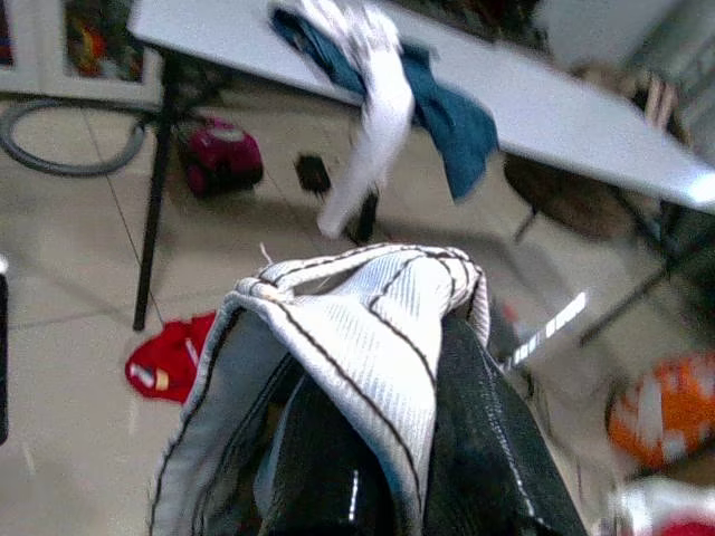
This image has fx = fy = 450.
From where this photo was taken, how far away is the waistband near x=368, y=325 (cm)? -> 6.3 cm
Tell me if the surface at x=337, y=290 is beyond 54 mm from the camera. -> yes
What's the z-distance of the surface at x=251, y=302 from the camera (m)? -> 0.071 m
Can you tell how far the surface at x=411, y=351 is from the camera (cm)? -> 6.2 cm
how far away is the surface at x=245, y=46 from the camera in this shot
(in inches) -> 27.7 in
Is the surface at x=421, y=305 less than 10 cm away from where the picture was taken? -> yes
